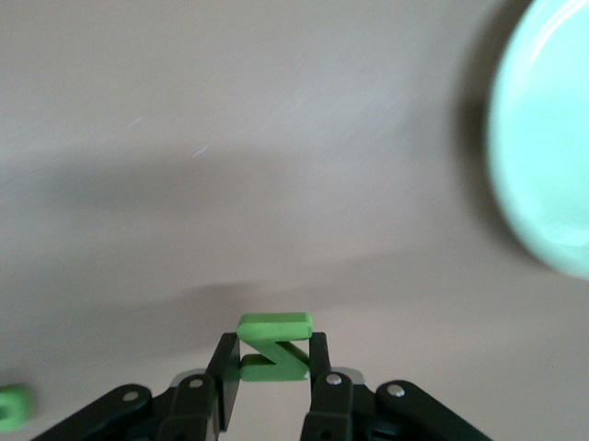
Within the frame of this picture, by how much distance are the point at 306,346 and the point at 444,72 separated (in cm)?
17.2

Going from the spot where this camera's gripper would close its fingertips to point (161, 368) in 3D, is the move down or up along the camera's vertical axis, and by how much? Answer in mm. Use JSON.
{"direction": "down", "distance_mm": 30}

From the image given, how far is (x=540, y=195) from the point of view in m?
0.220

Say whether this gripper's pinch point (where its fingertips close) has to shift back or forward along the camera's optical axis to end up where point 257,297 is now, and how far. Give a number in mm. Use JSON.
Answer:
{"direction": "forward", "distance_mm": 52}

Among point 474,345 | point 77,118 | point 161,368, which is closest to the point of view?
point 77,118

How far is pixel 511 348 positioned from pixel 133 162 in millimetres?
274

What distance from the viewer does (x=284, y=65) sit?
192 mm

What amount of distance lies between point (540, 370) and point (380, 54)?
24.6 cm

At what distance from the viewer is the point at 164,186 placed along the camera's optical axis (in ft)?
0.643

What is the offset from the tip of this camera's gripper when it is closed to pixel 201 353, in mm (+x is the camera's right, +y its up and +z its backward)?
(-48, -21, -54)

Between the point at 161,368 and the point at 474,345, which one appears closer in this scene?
the point at 161,368

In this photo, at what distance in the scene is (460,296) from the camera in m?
0.234

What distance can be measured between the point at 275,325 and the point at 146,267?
98 millimetres

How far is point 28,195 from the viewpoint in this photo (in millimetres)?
187

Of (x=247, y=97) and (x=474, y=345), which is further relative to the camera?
(x=474, y=345)

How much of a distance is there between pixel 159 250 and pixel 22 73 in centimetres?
11.1

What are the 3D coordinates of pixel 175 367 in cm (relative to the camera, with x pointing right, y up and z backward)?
(-7.5, -9.0, -21.8)

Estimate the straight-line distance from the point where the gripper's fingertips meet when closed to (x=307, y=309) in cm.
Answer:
6.1

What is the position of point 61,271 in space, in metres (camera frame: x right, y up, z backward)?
(-0.132, -0.028, -0.197)

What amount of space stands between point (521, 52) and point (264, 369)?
0.207m

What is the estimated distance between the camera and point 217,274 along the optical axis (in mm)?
210

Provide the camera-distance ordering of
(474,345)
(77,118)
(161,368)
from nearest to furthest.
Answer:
(77,118), (161,368), (474,345)

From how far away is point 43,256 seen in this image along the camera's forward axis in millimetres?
194

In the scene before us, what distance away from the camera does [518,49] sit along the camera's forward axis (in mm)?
184

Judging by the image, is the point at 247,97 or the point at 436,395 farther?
the point at 436,395

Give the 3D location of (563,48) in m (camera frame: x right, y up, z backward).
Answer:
(0.154, 0.100, -0.204)

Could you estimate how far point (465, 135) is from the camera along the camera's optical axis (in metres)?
0.212
